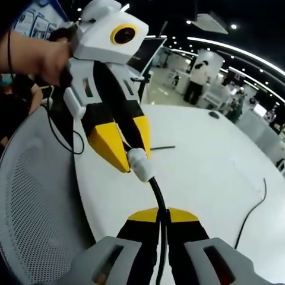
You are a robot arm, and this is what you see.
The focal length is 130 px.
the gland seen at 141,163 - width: 1.9 cm
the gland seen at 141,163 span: 3.3 cm
